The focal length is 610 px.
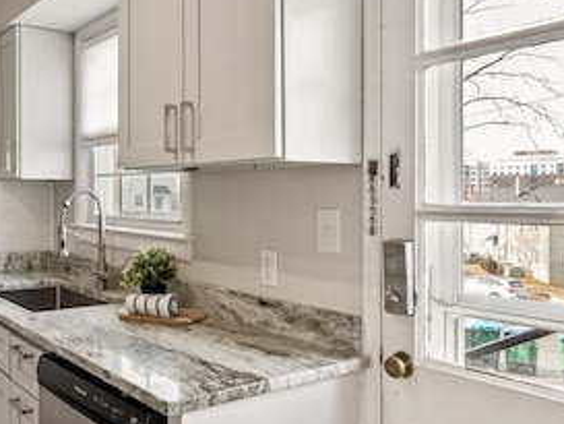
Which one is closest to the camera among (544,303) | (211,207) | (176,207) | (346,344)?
(544,303)

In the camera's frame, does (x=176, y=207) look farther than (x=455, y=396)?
Yes

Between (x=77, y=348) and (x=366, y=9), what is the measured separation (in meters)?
1.23

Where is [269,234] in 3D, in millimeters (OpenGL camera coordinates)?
(-52, -73, -1982)

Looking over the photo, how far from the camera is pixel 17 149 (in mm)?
2888

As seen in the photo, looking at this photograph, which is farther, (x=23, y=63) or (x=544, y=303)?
(x=23, y=63)

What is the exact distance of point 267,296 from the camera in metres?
1.97

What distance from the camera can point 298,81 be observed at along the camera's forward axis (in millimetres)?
1578

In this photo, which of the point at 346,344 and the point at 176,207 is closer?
the point at 346,344

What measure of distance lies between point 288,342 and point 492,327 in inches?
22.8

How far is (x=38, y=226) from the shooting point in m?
3.29

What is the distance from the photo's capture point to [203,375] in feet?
4.90

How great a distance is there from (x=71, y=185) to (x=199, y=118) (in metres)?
1.70

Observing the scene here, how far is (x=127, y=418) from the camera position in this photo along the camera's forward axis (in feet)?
4.54

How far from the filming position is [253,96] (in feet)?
5.22

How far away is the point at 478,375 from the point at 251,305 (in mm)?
730

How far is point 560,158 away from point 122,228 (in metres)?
1.88

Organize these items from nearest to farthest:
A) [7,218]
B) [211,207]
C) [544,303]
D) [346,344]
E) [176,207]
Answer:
[544,303] → [346,344] → [211,207] → [176,207] → [7,218]

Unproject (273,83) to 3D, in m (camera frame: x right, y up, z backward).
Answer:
(-0.03, 0.32, -1.54)

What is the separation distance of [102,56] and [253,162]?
167cm

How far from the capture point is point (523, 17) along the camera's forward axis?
4.89ft

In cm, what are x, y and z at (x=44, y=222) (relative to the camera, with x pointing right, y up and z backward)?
(-137, -6, -331)

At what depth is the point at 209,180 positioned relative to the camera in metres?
2.20
